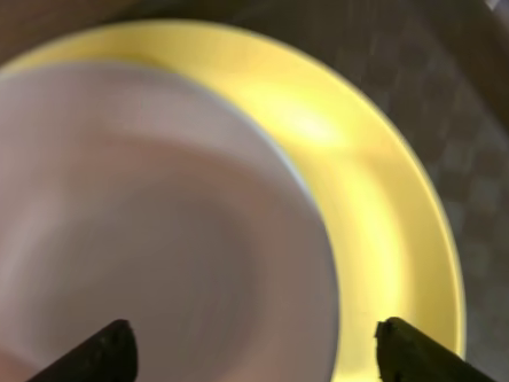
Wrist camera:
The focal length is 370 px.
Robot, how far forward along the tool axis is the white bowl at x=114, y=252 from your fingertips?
Roughly 0.044 meters.
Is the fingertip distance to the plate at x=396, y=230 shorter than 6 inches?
Yes
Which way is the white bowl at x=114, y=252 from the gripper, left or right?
I'm going with left.
